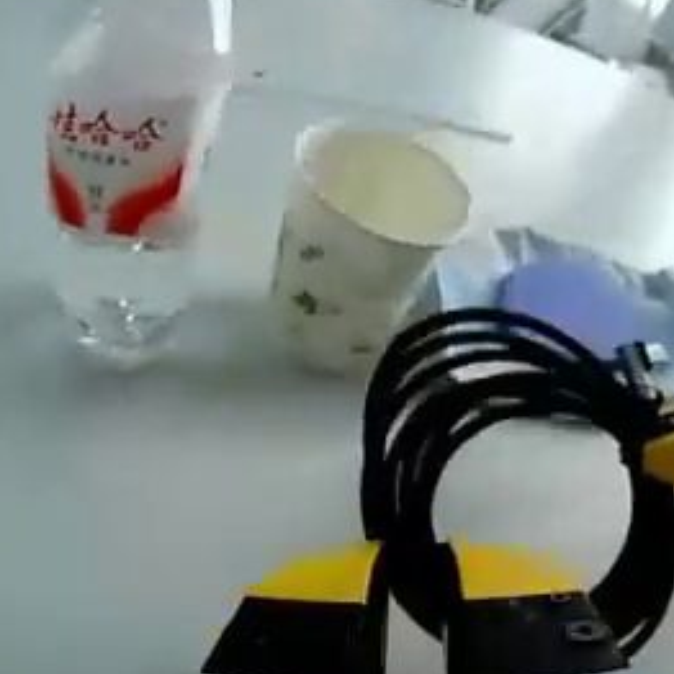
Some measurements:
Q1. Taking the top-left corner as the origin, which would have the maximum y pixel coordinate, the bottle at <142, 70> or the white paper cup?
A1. The white paper cup

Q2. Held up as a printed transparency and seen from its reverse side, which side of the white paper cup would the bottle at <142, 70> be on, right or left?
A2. Right

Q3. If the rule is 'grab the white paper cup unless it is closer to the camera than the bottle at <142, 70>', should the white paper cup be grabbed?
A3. Yes

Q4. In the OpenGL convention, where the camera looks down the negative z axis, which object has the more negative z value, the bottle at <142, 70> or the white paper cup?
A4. The white paper cup

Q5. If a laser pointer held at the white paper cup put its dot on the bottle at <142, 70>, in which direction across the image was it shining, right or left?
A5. Left

